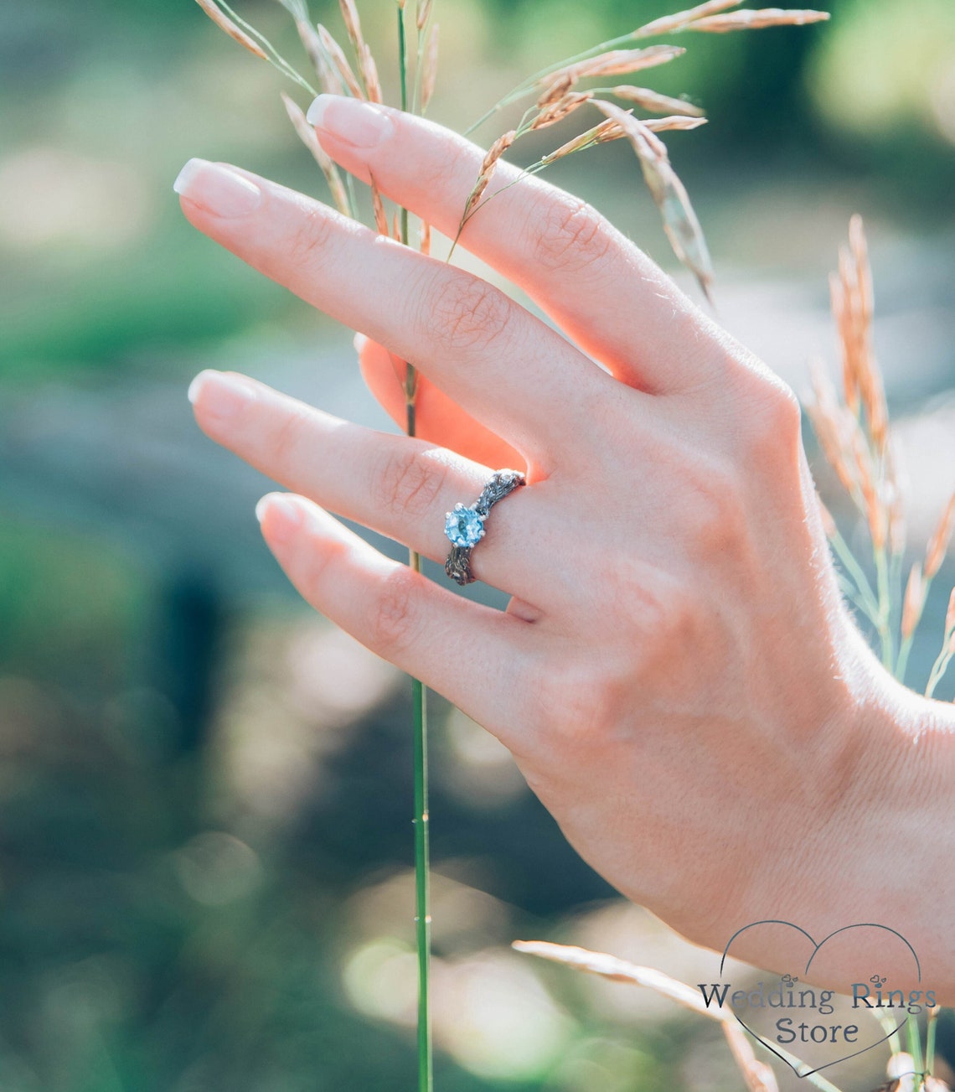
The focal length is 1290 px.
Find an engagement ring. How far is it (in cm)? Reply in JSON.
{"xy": [474, 523], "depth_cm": 20.9}
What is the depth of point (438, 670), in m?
0.212
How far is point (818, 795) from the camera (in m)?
0.216
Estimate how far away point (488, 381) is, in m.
0.208
